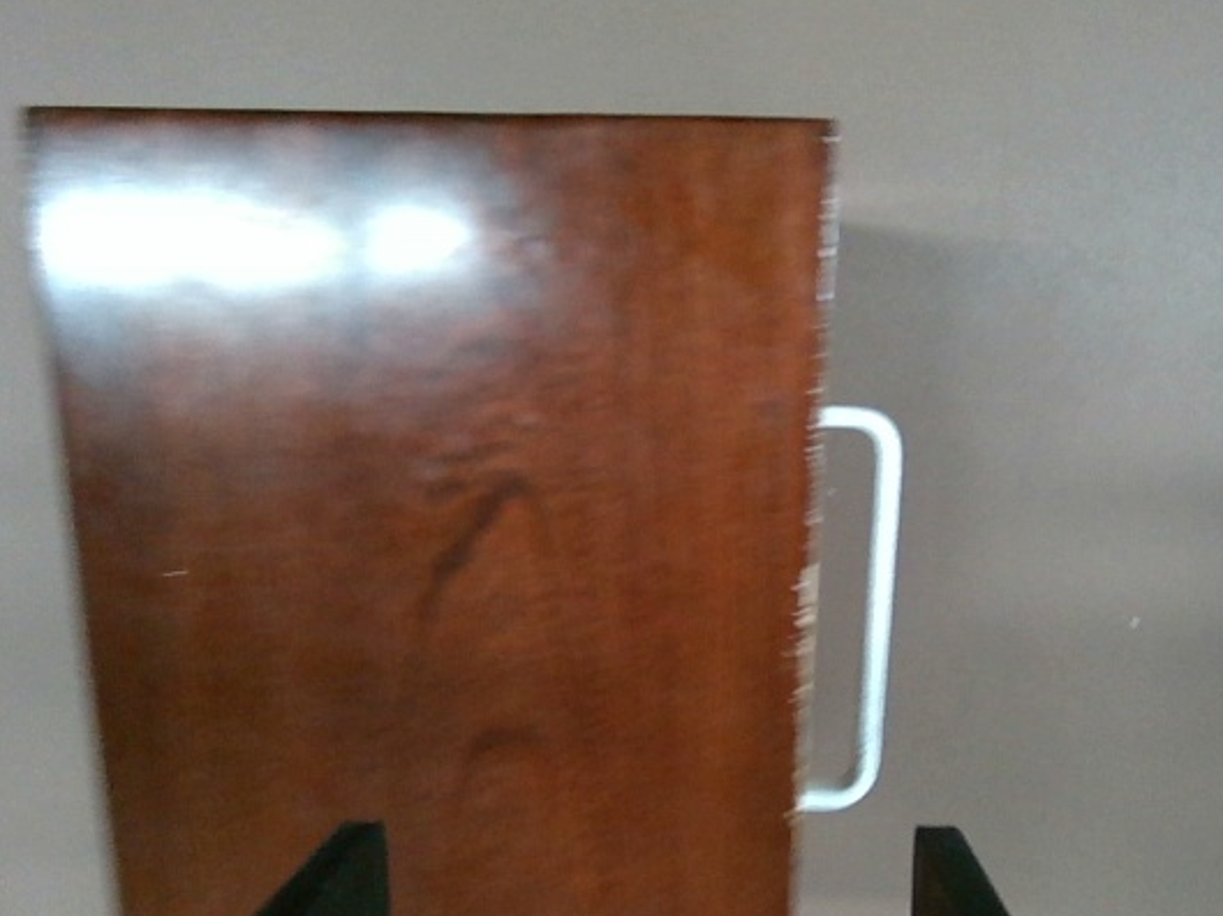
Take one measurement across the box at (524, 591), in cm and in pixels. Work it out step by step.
True span ~ 25.4 cm
Opposite edges: (83, 586), (813, 595)
Span in pixels = sqrt((813 - 83)**2 + (595 - 586)**2) = 730 px
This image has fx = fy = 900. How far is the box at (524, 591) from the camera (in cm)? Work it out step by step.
Distance = focal length * true span / span in pixels = 900 * 25.4 / 730 = 31.3 cm
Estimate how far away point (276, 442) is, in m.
0.297
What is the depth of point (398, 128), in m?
0.276
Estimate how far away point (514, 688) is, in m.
0.309
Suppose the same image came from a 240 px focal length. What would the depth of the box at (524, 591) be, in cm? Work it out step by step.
Distance = focal length * true span / span in pixels = 240 * 25.4 / 730 = 8.4 cm
